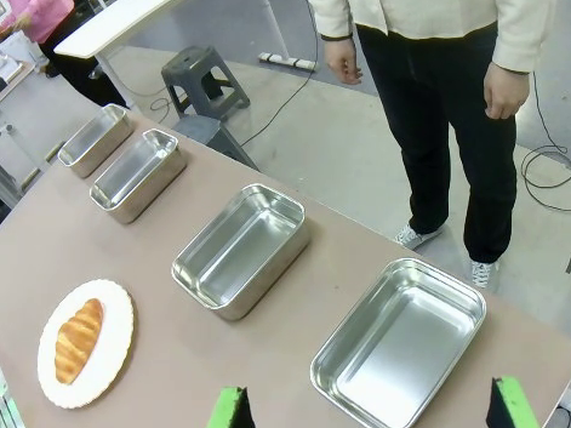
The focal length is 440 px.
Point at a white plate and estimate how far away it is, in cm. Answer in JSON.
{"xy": [106, 361], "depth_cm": 57.4}
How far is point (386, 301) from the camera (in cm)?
51.7
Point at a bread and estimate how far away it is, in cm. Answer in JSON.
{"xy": [78, 334], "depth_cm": 58.5}
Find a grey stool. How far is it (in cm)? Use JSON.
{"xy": [189, 70], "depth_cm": 193.4}
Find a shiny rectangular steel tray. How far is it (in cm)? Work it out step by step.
Position in the image: (390, 354)
Edge pixels: (348, 412), (448, 275)
Size in the image = sqrt((448 - 348)^2 + (412 - 275)^2) = 170 px
Actual size ≈ 19.1 cm
Depth = focal length * actual size / size in the image = 440 * 19.1 / 170 = 49.4 cm
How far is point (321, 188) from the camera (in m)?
1.933
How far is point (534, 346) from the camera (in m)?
0.469
